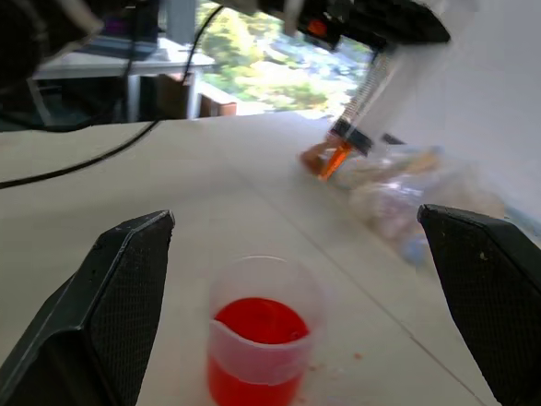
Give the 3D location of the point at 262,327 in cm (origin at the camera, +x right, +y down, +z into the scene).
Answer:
(-0.7, 10.6, 31.5)

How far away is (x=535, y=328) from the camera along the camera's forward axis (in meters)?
0.062

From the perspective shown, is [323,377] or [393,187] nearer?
[323,377]

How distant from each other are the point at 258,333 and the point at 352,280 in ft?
0.615

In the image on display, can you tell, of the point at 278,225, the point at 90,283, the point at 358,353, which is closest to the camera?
the point at 90,283

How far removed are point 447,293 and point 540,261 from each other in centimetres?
2.5

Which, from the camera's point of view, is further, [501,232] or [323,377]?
[323,377]

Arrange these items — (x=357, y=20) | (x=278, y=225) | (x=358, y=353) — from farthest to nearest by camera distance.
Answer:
(x=278, y=225), (x=358, y=353), (x=357, y=20)

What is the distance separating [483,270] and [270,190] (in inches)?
21.84

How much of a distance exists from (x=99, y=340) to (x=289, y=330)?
26.7 centimetres

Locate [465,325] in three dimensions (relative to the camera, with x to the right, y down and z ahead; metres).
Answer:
(0.043, 0.027, 0.082)

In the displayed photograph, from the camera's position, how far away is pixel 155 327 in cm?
8.2

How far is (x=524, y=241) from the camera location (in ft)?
0.240

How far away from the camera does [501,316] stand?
0.229 ft

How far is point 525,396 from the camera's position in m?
0.065

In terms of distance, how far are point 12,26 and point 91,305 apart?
20.6 centimetres

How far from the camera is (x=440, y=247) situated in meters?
0.092

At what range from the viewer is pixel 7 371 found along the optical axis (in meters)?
0.052

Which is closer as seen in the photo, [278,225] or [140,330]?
[140,330]

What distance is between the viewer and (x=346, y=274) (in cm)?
47.0

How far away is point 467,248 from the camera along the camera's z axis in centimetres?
8.0

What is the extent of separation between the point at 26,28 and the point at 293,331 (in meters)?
0.277

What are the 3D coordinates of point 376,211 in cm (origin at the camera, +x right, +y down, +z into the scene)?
(15.3, 1.3, 53.5)
